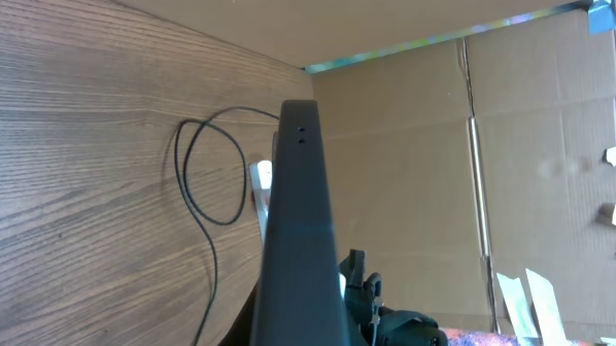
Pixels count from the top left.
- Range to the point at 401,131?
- 967 mm.
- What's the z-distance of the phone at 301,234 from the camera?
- 80 mm.
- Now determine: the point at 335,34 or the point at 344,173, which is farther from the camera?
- The point at 344,173.
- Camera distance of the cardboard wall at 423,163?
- 951 mm.
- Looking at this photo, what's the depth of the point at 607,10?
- 759 mm.
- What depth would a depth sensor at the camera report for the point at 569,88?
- 799 mm.
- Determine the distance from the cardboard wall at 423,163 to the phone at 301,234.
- 933 mm.
